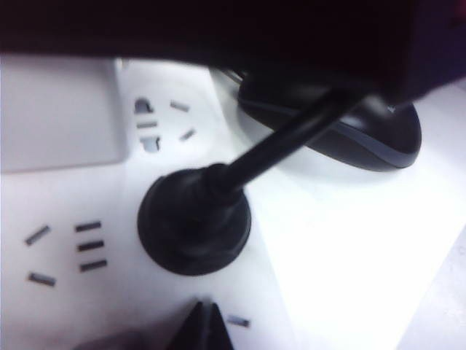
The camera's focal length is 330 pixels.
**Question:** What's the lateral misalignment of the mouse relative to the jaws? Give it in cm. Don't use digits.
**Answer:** right: eight centimetres

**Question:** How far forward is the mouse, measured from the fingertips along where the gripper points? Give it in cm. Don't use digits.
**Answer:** nine centimetres

